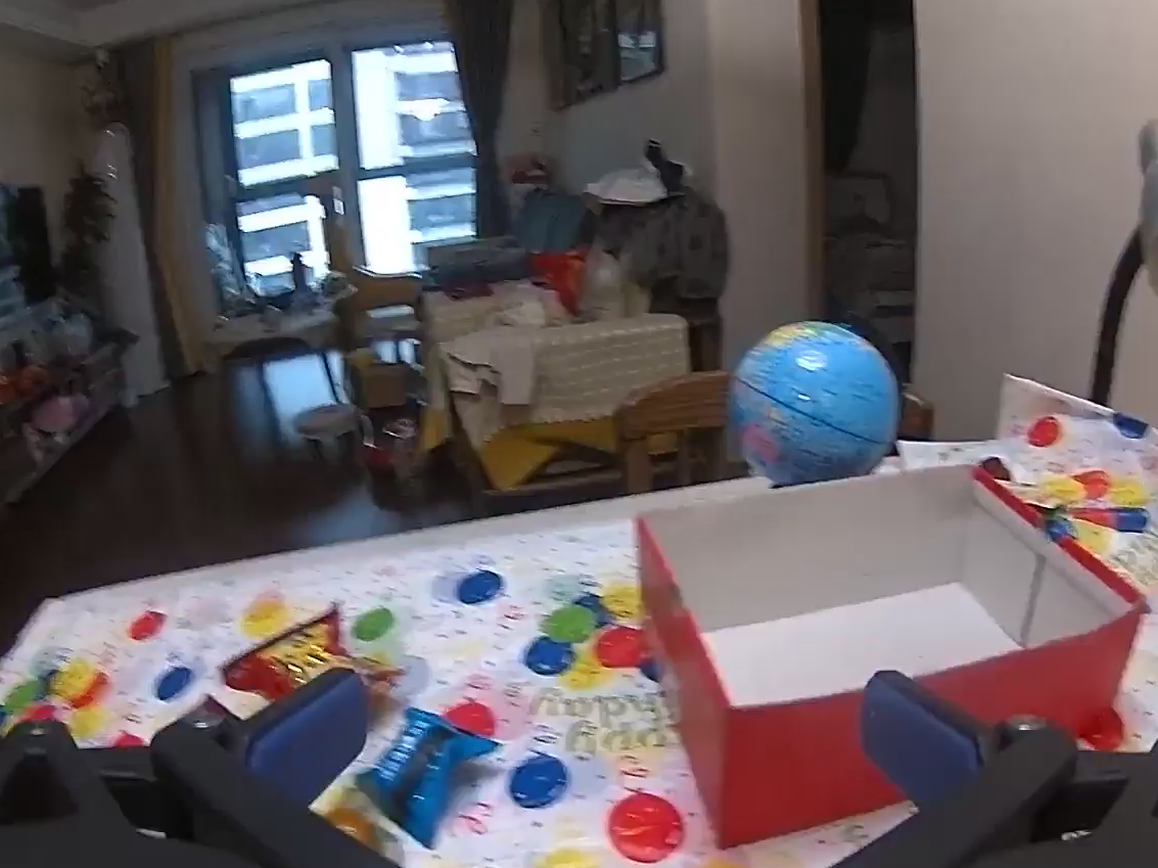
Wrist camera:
Input: Hey, how wide's the blue globe?
Output: 0.14 meters
Input: What is the distance between the camera and the red box?
Output: 0.57 meters
Input: How far away does the blue packet sit from the point where this was shot?
Output: 0.40 meters
